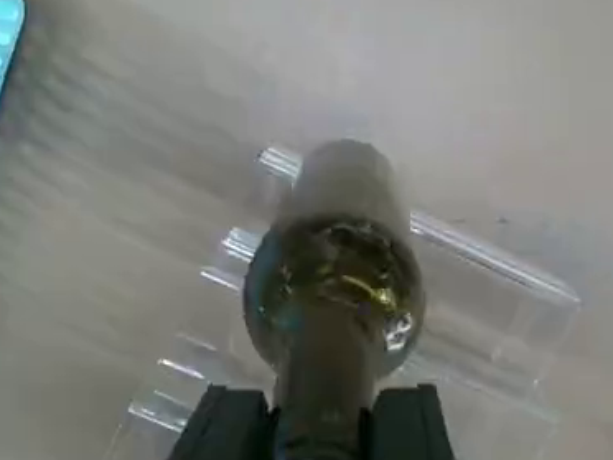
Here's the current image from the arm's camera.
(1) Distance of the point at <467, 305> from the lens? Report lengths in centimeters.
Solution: 54 cm
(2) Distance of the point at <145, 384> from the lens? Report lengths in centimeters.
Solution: 57 cm
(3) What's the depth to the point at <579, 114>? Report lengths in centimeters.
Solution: 50 cm
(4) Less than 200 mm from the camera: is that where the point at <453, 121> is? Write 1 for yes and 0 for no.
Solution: 0
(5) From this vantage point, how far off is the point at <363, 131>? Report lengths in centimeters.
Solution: 51 cm
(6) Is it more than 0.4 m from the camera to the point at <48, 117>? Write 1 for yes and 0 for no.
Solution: 1
